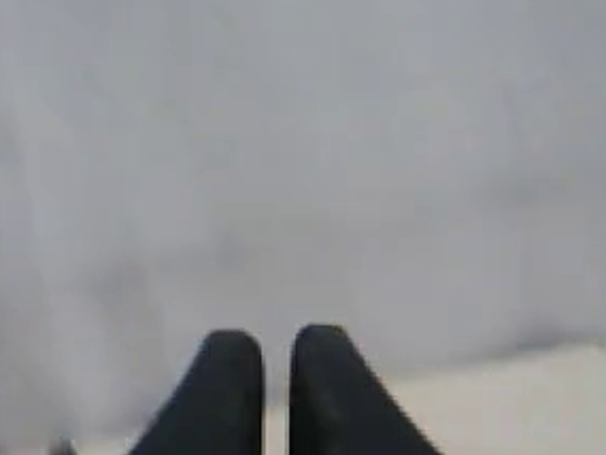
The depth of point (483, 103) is 0.703 m.
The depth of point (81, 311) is 0.760 m.
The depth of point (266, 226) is 0.735 m.
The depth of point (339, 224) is 0.733 m.
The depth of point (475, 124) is 0.708 m.
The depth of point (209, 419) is 0.093 m.
